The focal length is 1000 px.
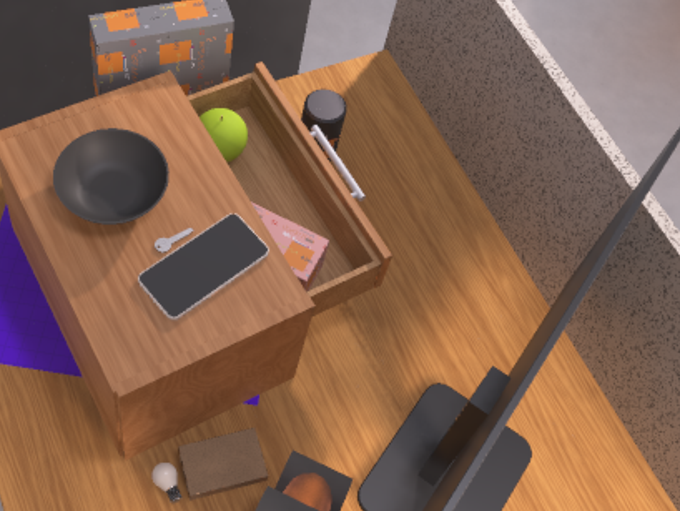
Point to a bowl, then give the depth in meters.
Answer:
[110,175], 1.272 meters

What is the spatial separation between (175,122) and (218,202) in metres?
0.14

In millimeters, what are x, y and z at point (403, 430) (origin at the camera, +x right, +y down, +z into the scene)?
(86, 239, 1403)

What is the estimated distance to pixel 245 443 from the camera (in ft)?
4.42

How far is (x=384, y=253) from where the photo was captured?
130.3cm

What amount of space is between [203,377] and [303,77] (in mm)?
658

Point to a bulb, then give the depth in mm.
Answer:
[167,481], 1300 mm

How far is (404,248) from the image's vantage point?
5.110 ft

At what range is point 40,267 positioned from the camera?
1.33 metres

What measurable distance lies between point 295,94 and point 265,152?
0.25 meters

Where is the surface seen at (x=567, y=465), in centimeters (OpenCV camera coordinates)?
(31.4, 28.8, 142.6)

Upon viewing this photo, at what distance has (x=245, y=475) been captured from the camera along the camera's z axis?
1326 millimetres

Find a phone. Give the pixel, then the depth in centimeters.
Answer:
(203, 267), 122.4 centimeters

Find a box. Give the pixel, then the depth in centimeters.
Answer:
[221, 463], 132.9 centimeters

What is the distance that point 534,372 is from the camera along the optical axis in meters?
0.95

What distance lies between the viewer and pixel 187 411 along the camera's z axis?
130.2 cm

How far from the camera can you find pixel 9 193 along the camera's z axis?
133.4cm

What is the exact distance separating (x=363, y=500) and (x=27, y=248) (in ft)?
1.89
